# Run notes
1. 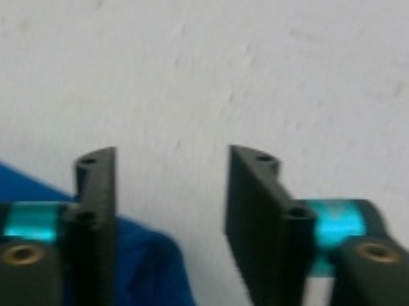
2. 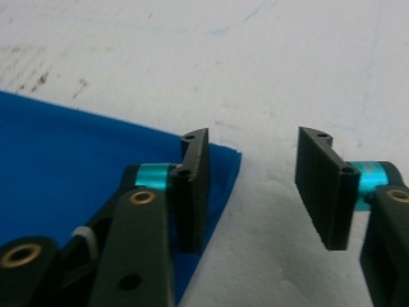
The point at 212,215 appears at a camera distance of 4.5 inches.
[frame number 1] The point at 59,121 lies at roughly 6.1 inches from the camera.
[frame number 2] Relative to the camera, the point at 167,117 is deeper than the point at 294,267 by 1.9 inches.
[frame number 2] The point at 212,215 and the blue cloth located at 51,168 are 3.5 inches apart.
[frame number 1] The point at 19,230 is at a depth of 3.0 inches.
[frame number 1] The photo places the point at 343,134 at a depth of 6.2 inches.
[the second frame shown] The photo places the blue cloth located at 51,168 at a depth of 5.7 inches.
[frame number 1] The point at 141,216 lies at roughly 5.3 inches from the camera.
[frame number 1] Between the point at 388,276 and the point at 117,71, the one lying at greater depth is the point at 117,71.
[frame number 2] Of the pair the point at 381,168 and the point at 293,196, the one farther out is the point at 293,196.
